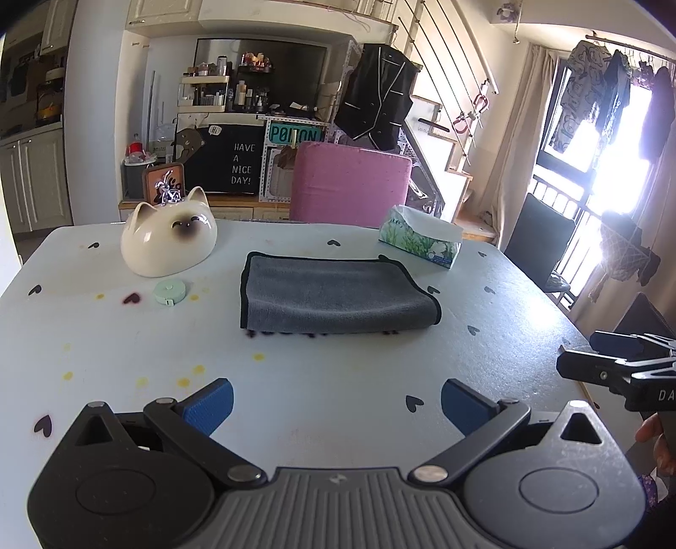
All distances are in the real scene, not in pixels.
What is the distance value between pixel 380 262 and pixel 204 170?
1738mm

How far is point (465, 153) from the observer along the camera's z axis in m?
2.048

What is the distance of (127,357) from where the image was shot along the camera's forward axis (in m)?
0.318

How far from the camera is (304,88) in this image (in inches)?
74.10

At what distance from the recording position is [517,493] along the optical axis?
0.156 feet

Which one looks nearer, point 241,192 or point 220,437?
point 220,437

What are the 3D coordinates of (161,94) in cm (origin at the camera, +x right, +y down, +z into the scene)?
(-126.7, -154.6, 162.8)

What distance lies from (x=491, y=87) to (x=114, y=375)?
2642 millimetres

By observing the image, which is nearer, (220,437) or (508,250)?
(220,437)

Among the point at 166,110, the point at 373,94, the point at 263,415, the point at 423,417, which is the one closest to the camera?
the point at 263,415

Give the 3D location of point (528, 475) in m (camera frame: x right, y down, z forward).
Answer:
(0.042, 0.037, 0.052)

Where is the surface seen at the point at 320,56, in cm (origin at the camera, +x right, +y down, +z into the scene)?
(-11.3, -181.7, 174.7)

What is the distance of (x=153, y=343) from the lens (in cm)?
34.5

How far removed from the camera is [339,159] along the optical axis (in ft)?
5.544

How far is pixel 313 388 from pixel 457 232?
0.460m

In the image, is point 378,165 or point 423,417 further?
point 378,165

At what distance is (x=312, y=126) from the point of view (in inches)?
68.49

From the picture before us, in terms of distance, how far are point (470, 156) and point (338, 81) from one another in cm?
118.3

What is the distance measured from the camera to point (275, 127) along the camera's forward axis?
1675mm

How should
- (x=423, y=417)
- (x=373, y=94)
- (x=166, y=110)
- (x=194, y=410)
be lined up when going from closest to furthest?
(x=194, y=410) < (x=423, y=417) < (x=373, y=94) < (x=166, y=110)

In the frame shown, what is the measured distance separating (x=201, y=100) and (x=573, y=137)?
237.7 centimetres

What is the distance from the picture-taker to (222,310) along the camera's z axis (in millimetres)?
419

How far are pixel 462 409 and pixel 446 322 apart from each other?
401 millimetres
